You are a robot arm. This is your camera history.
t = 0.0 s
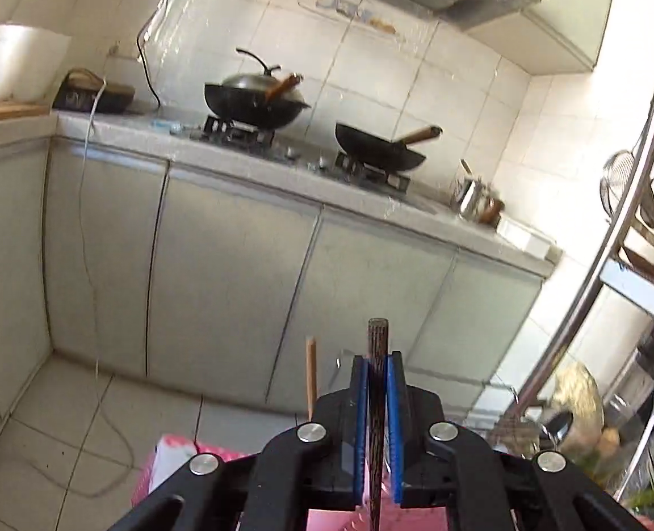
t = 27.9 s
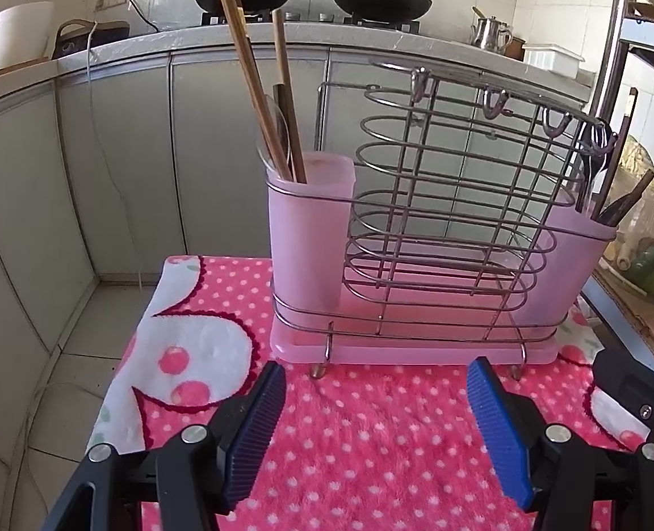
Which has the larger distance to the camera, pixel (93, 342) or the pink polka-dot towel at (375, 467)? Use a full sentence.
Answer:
Between the pink polka-dot towel at (375, 467) and pixel (93, 342), the one that lies farther from the camera is pixel (93, 342).
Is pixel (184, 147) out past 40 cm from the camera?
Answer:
Yes.
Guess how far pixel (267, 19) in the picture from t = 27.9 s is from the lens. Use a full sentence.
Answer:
In camera coordinates, pixel (267, 19) in the picture from t = 27.9 s has a depth of 91.1 cm.
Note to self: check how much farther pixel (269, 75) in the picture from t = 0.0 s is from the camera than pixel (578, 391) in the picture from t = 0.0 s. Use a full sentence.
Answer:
Pixel (269, 75) in the picture from t = 0.0 s sits deeper in the scene than pixel (578, 391) in the picture from t = 0.0 s, by 49.5 cm.
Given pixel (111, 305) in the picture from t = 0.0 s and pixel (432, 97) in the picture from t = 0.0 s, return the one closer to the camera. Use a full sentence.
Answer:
Between pixel (111, 305) in the picture from t = 0.0 s and pixel (432, 97) in the picture from t = 0.0 s, the lens is nearest to pixel (111, 305) in the picture from t = 0.0 s.
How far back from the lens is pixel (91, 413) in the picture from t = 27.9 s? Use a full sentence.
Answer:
Measured from the camera, pixel (91, 413) in the picture from t = 27.9 s is 67.0 cm away.
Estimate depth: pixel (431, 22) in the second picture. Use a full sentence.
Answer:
Along the camera's viewing axis, pixel (431, 22) in the second picture is 108.9 cm out.
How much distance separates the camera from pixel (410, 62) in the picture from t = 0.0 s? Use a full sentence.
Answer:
From where the picture was taken, pixel (410, 62) in the picture from t = 0.0 s is about 119.4 cm away.
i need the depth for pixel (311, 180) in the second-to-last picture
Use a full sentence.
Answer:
The camera depth at pixel (311, 180) in the second-to-last picture is 78.8 cm.
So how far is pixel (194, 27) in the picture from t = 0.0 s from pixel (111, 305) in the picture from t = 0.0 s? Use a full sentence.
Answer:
The distance from pixel (194, 27) in the picture from t = 0.0 s to pixel (111, 305) in the picture from t = 0.0 s is 102.9 cm.
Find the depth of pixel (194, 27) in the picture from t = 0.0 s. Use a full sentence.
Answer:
The camera is separated from pixel (194, 27) in the picture from t = 0.0 s by 104.3 cm.
